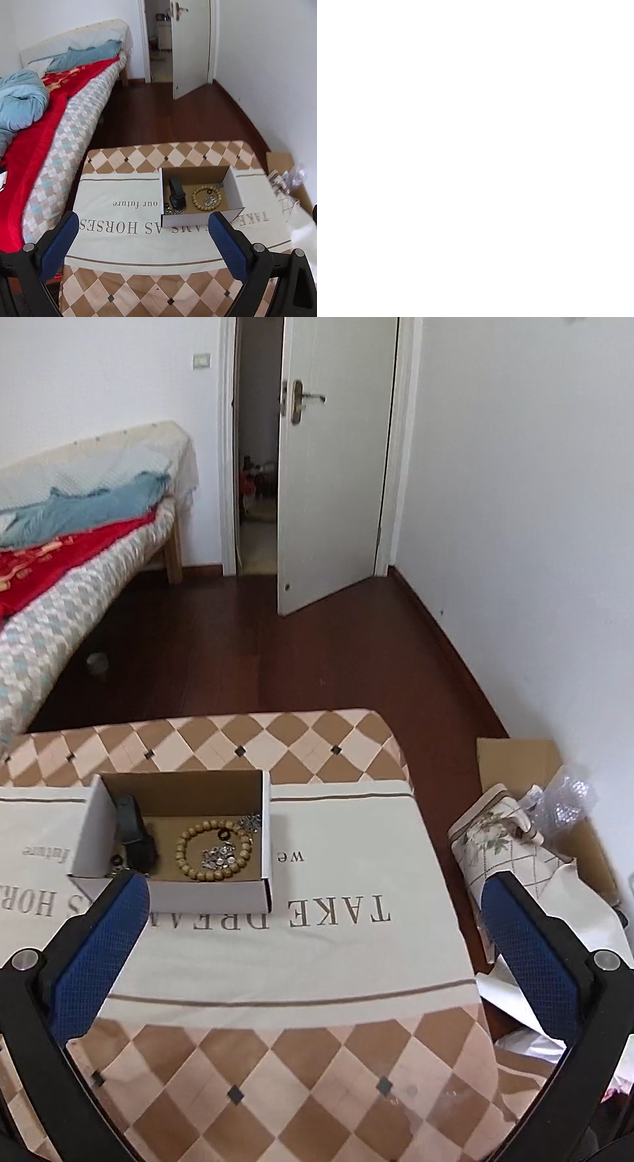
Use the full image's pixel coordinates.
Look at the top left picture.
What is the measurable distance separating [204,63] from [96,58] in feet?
4.236

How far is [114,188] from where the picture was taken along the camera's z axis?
0.426 m

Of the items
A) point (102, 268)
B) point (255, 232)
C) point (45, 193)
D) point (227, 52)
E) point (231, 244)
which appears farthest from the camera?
point (227, 52)

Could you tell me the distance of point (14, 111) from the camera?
0.477 metres

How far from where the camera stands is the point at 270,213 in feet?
1.183

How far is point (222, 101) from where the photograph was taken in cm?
172.3

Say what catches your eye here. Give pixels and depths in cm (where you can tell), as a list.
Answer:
- black watch (177, 192): 36.3 cm
- bed (33, 144): 48.6 cm
- wooden bead bracelet (201, 195)
- small open cardboard box (198, 221): 33.3 cm
- silver chain (172, 211)

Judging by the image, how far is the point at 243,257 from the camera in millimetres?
66

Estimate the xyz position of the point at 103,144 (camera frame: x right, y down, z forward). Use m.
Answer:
(-0.424, -0.111, 1.232)

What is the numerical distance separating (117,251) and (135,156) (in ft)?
0.940

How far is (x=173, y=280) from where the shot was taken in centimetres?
26.8

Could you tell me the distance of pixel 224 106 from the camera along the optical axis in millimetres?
1639

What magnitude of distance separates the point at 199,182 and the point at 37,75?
1.267m

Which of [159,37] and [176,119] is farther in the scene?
[159,37]

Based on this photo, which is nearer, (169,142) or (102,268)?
(102,268)

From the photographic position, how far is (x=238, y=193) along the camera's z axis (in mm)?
337

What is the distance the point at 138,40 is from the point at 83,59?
2.391ft

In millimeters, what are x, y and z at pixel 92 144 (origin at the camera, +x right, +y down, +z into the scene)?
(-517, -112, 1234)
